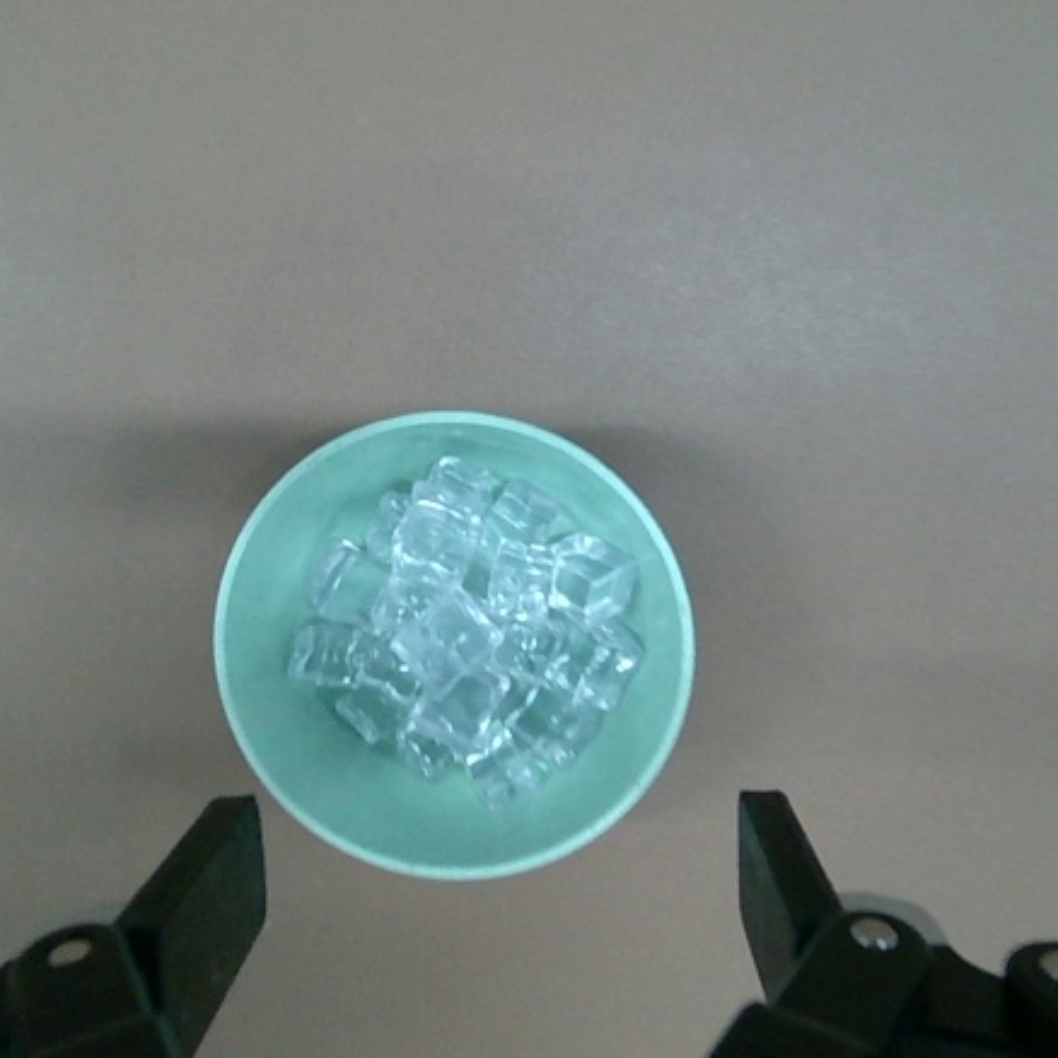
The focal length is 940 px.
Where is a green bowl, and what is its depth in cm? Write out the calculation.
Pixel: (349, 791)
Opposite edges: (216, 646), (692, 646)
Apparent size = 692 - 216 = 476 px
True size ≈ 13.6 cm
Distance from the camera = focal length × true size / apparent size = 940 × 13.6 / 476 = 26.9 cm
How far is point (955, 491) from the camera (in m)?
0.305
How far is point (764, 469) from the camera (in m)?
0.306
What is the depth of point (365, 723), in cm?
29.7
